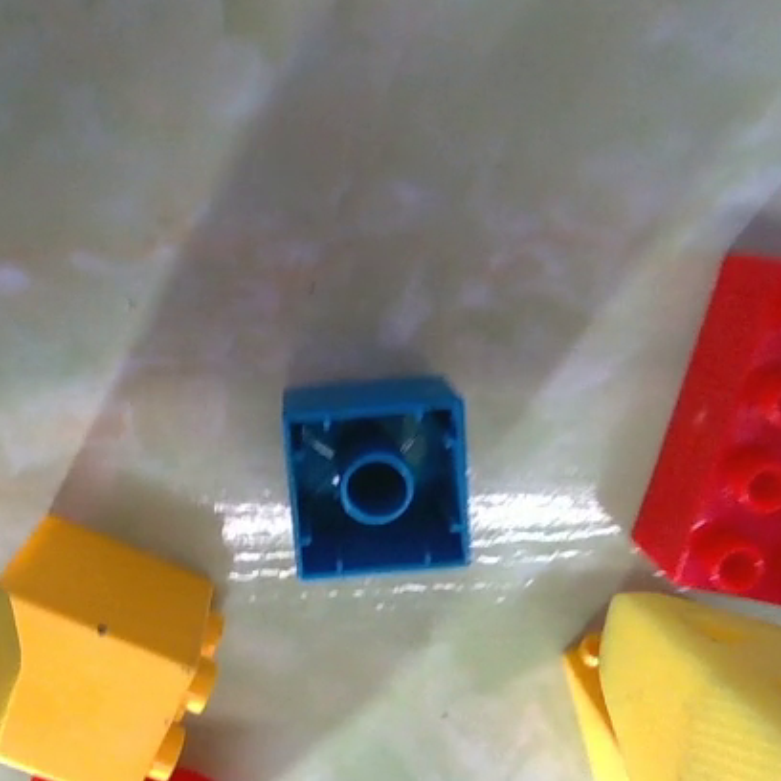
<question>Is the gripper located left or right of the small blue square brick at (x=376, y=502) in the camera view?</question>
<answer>left</answer>
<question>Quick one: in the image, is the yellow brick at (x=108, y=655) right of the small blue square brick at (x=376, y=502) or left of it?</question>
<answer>left</answer>
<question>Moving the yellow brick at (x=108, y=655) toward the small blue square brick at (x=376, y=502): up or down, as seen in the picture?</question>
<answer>up</answer>
